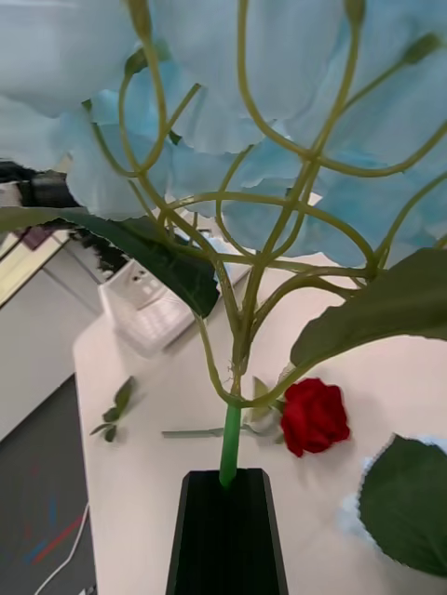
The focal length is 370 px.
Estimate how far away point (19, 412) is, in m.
2.619
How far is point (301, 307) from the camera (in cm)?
60.8
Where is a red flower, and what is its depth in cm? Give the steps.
Position in the image: (314, 416)
Endpoints: (303, 380), (321, 452)
Size in the image = √((321 − 303)² + (452 − 380)²) = 74 px
Physical size ≈ 8.2 cm
Distance = focal length × physical size ÷ size in the image = 370 × 8.2 ÷ 74 = 41.0 cm
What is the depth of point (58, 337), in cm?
251.8
